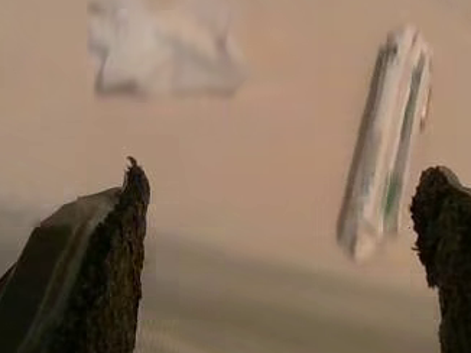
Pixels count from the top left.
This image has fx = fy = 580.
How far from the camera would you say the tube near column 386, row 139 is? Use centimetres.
30.7
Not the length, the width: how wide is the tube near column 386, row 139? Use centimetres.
3.1
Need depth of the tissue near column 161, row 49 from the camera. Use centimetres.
31.3
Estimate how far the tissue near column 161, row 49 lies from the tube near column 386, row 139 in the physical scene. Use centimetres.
12.9
